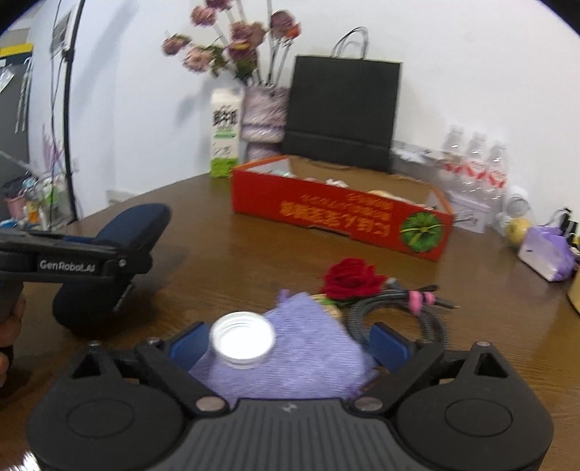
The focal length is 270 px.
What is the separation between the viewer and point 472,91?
454 mm

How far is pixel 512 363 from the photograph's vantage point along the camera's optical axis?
0.17 meters

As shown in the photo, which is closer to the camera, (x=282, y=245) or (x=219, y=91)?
(x=282, y=245)

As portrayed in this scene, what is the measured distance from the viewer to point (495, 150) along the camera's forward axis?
0.48 m

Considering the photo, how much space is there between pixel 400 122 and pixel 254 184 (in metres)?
0.45

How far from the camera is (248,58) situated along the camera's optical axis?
0.47m

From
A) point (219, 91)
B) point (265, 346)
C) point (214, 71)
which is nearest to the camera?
point (265, 346)

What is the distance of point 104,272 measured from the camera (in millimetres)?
129

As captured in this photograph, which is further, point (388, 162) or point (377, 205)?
point (388, 162)

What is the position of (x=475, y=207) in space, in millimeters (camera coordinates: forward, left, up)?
(468, -392, 115)

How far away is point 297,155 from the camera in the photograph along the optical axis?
1.962 feet

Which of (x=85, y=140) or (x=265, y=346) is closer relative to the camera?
(x=265, y=346)

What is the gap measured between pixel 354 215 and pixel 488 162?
1.500 feet

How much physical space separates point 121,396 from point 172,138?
0.99m

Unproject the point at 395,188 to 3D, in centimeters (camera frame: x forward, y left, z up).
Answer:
(51.5, -21.6, 14.9)

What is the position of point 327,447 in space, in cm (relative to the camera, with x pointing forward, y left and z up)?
(4.2, -0.7, -3.6)

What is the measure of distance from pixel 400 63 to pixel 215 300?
1.839 ft

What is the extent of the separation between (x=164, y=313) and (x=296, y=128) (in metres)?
0.52

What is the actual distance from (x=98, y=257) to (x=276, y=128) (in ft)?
1.86

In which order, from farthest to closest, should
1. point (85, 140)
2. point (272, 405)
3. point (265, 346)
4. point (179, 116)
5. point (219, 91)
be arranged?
point (85, 140) > point (179, 116) > point (219, 91) > point (265, 346) > point (272, 405)

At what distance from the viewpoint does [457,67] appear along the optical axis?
44.0 cm

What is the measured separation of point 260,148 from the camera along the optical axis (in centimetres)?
62.4

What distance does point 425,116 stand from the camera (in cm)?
54.0
